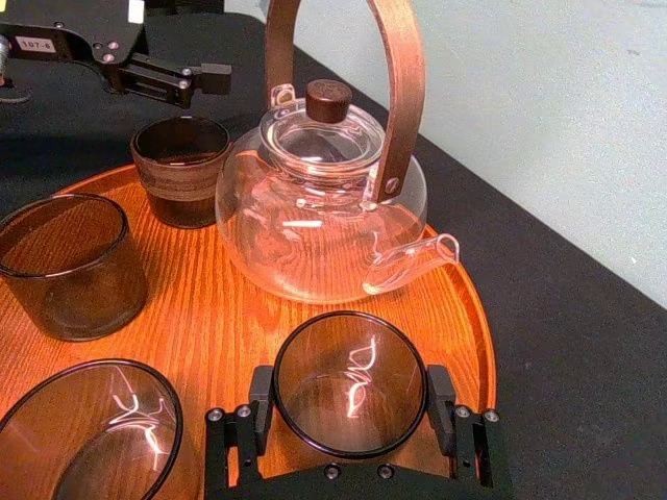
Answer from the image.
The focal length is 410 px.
### How far off is the white label at (31,44) from whoever took this picture in inches?
9.6 inches.

### Which is the more faraway one, point (595,184) or point (39,121)?
Point (39,121).

### Need depth of point (189,468) from the camera. [inches]
6.6 inches.

### What's the distance to point (46,321) from the camera position in inches?
8.9 inches.

### Which is the more faraway one, point (100,368) or point (297,296)?
Point (297,296).

### What distance is point (205,214) from the camera at in inches?
12.2 inches.

